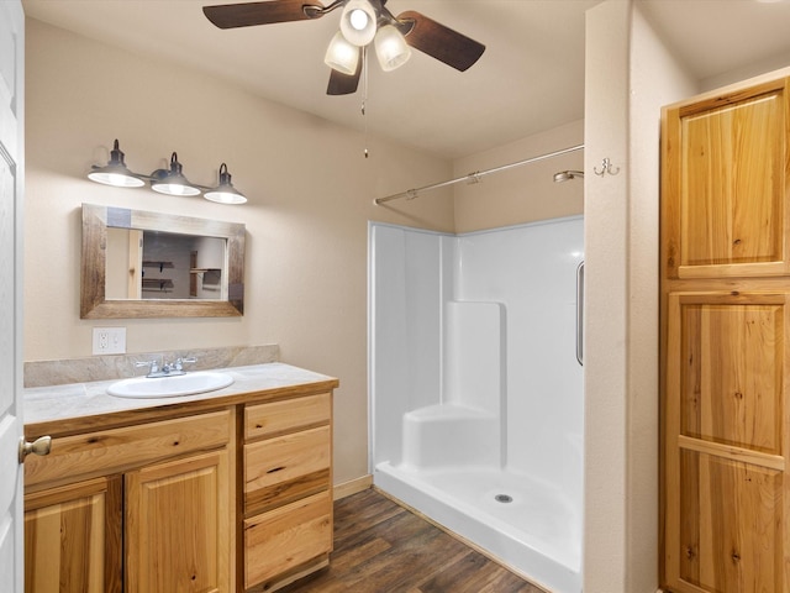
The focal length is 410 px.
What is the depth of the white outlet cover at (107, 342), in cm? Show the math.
Edge pixels: (92, 341), (126, 341)
Physical size ≈ 15.1 cm
Size in pixels = 126 - 92 = 34 px
Distance = focal length · physical size / size in pixels = 410 · 15.1 / 34 = 182.1 cm
